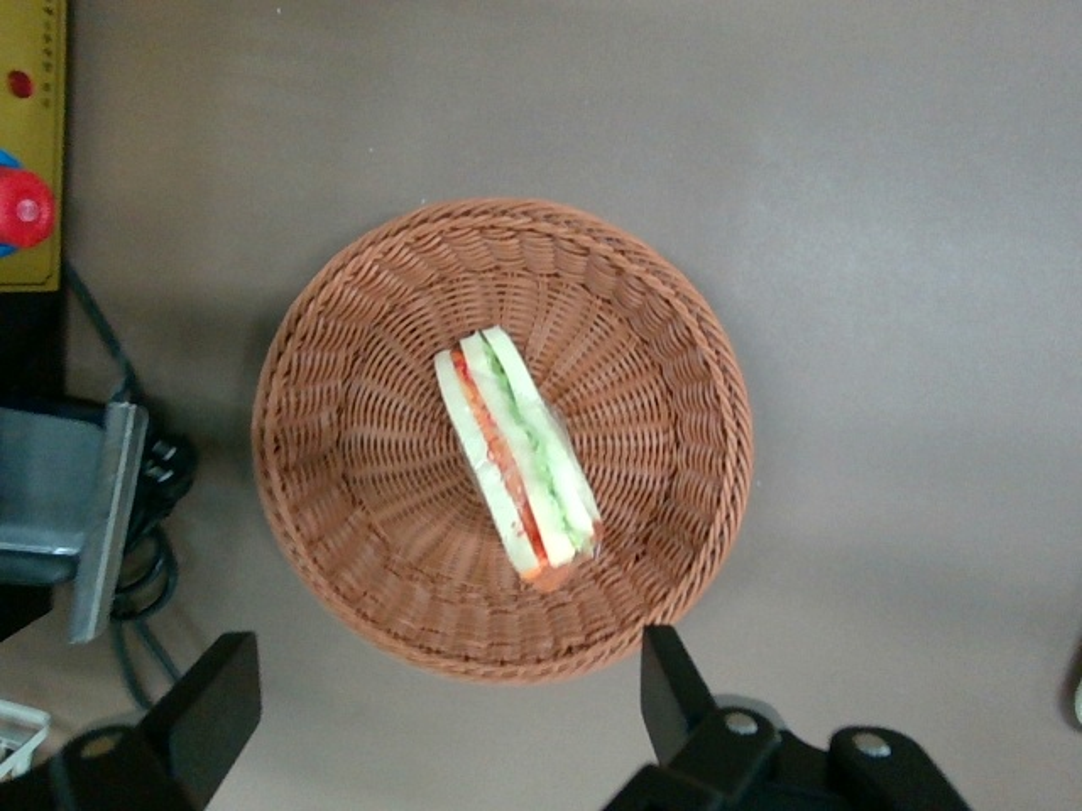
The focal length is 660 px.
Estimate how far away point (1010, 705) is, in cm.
45.9
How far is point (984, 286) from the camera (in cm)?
40.2
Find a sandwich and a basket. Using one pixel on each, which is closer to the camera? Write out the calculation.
Sandwich: at (513, 455), depth ~ 34.2 cm
Basket: at (338, 490), depth ~ 42.9 cm
Depths: 34.2 < 42.9
Closer: sandwich
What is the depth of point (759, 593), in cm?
45.0
